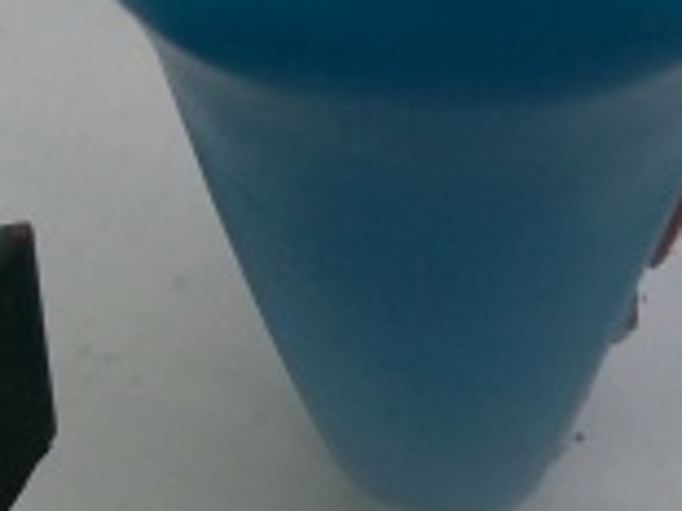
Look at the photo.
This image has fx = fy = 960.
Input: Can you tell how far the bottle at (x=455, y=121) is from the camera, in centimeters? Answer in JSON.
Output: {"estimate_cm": 4.8}
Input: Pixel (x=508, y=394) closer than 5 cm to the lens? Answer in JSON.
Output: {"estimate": false}
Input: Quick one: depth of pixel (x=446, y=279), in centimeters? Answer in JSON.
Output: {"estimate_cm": 6.8}
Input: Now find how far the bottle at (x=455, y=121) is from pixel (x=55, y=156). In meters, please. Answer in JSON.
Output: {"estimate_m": 0.189}
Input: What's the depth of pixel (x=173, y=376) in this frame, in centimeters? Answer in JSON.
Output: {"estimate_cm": 20.1}
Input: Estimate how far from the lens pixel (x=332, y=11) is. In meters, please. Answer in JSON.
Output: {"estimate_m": 0.044}
